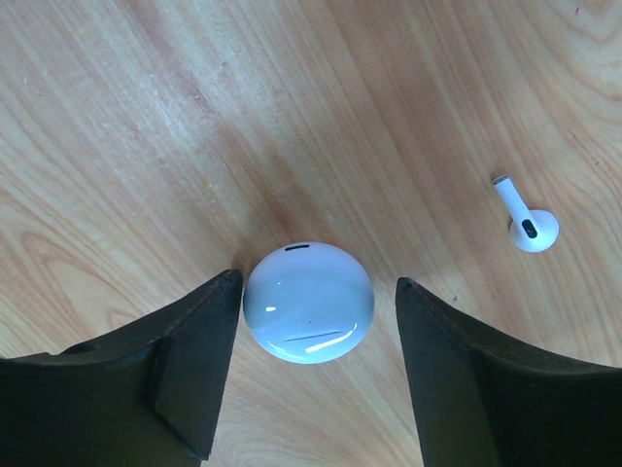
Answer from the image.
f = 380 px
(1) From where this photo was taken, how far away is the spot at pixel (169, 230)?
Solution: That's 14.2 centimetres.
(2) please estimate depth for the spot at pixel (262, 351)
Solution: 16.7 centimetres from the camera.
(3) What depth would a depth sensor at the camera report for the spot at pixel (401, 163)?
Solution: About 13.6 centimetres from the camera.
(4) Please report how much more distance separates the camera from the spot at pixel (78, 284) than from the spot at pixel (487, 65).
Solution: About 2.6 centimetres.
